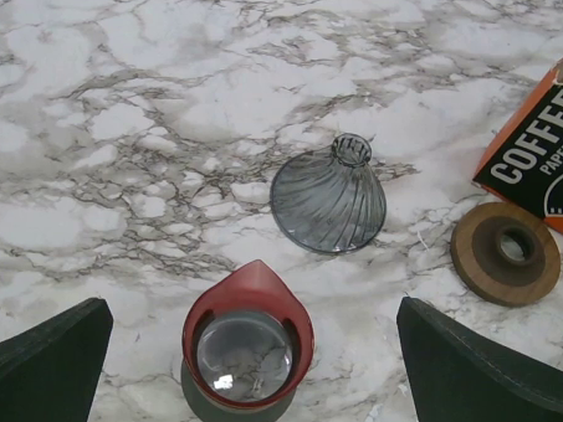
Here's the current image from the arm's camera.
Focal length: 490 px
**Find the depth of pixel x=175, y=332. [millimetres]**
About 386 millimetres.

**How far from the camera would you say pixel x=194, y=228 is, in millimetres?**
About 430 millimetres.

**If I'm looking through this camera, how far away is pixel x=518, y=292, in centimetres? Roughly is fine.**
About 42 centimetres.

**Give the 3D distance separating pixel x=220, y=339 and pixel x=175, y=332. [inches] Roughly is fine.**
About 3 inches.

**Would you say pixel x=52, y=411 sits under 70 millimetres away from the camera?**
No.

